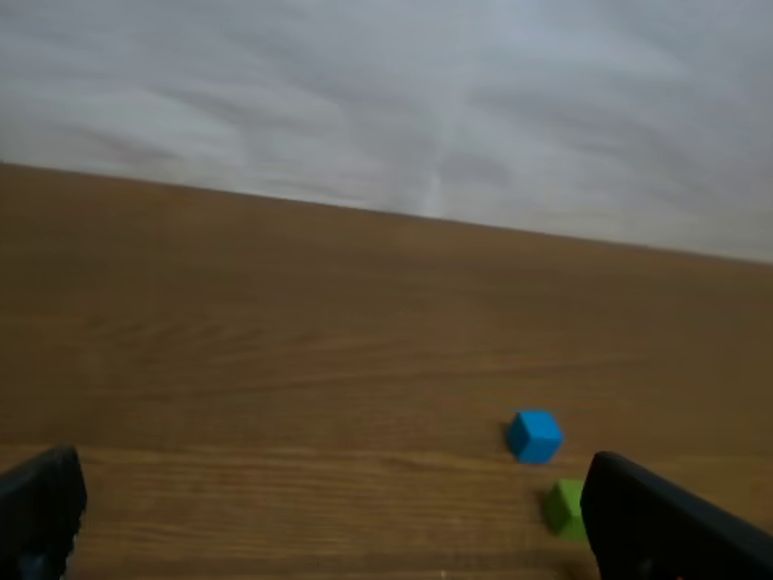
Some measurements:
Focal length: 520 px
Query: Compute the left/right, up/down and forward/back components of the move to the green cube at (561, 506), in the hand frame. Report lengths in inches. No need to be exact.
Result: right 5, down 8 and forward 7
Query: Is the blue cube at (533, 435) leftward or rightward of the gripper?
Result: right
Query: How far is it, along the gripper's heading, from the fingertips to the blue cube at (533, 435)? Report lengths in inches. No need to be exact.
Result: 9
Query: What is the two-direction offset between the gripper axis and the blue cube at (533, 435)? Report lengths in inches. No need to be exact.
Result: right 5 and down 7
